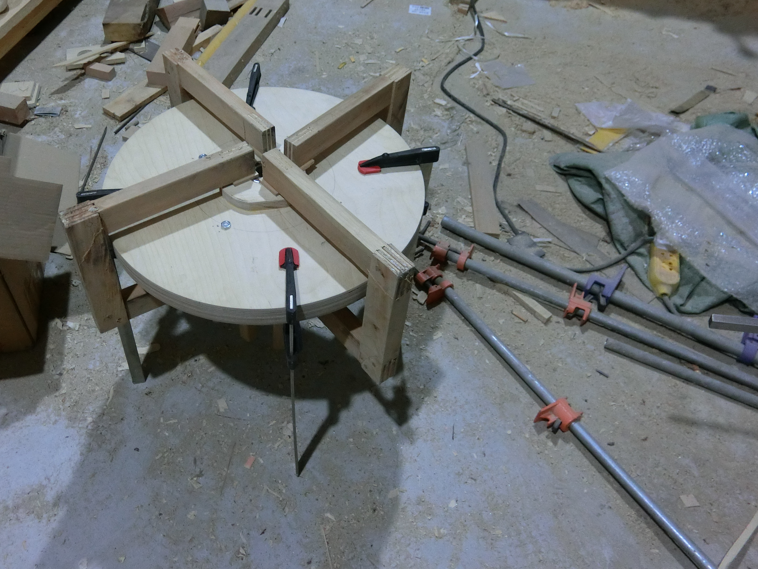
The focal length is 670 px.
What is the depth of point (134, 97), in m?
1.91
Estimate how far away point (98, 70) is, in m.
1.98
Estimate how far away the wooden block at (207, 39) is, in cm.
214.2
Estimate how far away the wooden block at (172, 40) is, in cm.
203.6
